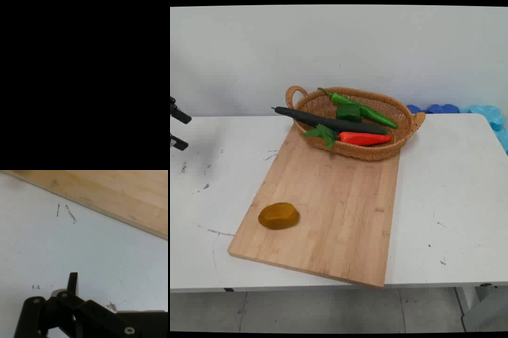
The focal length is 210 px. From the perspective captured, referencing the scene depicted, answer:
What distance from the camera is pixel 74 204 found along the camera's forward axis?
402 mm

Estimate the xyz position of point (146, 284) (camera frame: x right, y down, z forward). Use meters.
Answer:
(0.105, 0.051, 0.354)

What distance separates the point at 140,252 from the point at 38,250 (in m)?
0.180

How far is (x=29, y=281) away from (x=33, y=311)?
0.251 meters

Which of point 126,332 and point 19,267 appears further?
point 19,267

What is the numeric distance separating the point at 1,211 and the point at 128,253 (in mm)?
247

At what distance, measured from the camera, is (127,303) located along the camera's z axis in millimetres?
346

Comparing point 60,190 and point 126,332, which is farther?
point 60,190

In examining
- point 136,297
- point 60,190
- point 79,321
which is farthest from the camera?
point 60,190

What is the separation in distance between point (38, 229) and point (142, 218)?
190mm

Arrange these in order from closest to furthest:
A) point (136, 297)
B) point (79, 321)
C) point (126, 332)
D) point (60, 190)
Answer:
point (126, 332) → point (79, 321) → point (136, 297) → point (60, 190)

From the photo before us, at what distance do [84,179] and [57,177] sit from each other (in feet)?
0.170

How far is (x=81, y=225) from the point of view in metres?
0.388

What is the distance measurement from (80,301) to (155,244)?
28.1 cm

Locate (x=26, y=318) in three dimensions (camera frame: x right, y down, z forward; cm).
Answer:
(-3.0, 3.4, 11.2)

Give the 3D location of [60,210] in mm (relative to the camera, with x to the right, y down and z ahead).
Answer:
(-45, -81, 399)

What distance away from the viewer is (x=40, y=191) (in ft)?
1.356

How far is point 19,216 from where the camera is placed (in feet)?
1.307

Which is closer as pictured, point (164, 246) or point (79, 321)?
point (79, 321)

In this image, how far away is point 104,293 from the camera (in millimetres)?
351

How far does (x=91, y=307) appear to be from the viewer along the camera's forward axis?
0.374 ft

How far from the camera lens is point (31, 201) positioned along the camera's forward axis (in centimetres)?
40.7

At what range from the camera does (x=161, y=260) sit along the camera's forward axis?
1.197 ft
